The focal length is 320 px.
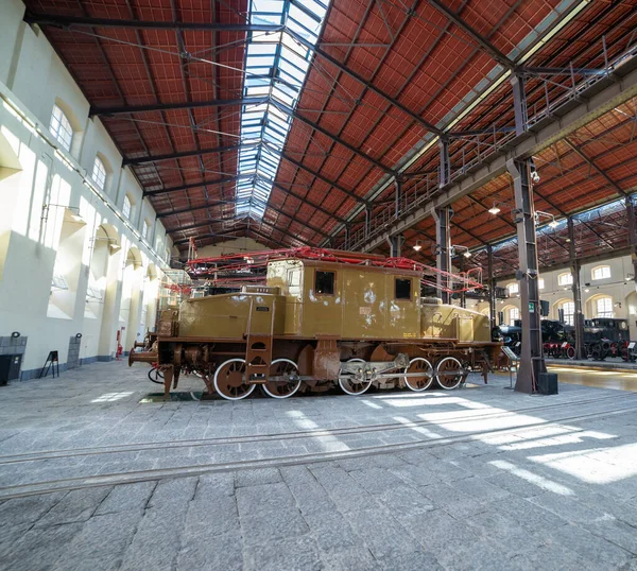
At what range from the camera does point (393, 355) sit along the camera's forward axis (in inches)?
305

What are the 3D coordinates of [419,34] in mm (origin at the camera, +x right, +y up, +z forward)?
(3135, 7764, 9797)

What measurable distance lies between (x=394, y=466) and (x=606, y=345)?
24.8 m

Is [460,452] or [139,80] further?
[139,80]

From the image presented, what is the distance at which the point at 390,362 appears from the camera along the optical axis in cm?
752

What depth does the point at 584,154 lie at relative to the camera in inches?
525

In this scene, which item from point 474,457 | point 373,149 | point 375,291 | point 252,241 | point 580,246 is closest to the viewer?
point 474,457

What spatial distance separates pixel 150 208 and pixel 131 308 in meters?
6.48

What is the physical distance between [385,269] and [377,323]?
127 centimetres

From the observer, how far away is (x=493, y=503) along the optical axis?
241cm

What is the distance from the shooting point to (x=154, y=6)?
29.2 feet

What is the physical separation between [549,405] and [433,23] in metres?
10.6

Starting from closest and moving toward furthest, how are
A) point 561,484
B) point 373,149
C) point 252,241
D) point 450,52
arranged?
point 561,484 → point 450,52 → point 373,149 → point 252,241

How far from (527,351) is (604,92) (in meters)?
6.52

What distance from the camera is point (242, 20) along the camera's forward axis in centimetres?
1020

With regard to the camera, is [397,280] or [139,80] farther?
[139,80]

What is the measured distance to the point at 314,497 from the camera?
2475mm

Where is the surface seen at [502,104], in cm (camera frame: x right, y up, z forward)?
(664, 652, 1141)

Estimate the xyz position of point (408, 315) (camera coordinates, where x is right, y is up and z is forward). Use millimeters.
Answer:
(2121, -716, 7492)

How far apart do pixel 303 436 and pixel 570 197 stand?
19.3m

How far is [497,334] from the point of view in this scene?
16.8 metres

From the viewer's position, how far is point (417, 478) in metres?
2.85

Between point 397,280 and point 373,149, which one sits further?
point 373,149
